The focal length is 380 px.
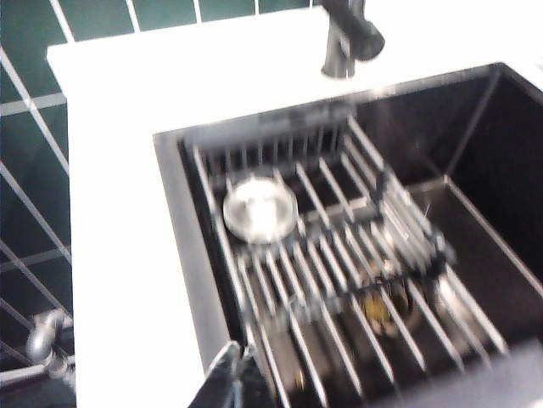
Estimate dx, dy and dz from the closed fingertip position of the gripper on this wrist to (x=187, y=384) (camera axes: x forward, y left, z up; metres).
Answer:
(0.175, 0.054, -0.087)

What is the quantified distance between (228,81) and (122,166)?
19.5 cm

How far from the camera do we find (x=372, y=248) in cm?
42.6

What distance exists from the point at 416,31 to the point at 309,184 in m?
0.33

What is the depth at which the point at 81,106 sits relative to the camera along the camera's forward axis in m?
0.48

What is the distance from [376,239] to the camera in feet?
1.45

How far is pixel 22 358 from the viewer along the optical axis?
2.988ft

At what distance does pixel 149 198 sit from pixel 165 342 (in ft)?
0.49

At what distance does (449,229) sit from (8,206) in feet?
2.26

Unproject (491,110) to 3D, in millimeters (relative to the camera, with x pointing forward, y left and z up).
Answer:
(561, -308, 137)

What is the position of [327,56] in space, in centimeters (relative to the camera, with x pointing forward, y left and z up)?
(51.4, -6.5, 19.8)

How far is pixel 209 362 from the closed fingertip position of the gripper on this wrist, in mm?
203

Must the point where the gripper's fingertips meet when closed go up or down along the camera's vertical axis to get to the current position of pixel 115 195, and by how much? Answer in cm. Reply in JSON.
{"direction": "up", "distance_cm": 4.8}

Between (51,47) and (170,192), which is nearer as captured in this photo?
(170,192)

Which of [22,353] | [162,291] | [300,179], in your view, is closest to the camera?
[162,291]

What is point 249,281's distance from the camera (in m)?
0.41

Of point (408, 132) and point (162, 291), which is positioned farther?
point (408, 132)

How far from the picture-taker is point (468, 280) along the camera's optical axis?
555 millimetres

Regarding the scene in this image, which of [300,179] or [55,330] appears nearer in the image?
[300,179]

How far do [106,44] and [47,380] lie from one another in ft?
2.75

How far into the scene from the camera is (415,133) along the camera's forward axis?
0.57 metres

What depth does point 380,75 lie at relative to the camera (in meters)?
0.54

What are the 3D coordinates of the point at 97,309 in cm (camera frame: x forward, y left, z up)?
(30.7, 14.4, -8.3)

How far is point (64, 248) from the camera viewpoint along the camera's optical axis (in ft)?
2.32

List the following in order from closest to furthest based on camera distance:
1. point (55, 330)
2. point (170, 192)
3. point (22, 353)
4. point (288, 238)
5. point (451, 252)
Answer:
point (451, 252) < point (170, 192) < point (288, 238) < point (55, 330) < point (22, 353)

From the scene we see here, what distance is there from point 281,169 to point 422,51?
11.45 inches

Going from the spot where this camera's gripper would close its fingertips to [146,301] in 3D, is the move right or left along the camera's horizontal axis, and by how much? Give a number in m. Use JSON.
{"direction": "left", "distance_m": 0.098}
